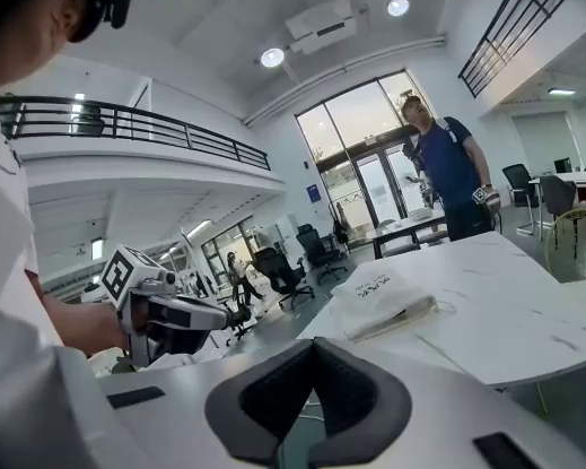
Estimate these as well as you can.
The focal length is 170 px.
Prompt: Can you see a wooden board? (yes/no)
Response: no

Prompt: For this image, determine the depth of the bag at (384, 302). If something is missing from the image, reply "NOT_FOUND".
Response: 0.38 m

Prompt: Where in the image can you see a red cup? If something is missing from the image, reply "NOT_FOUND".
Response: NOT_FOUND

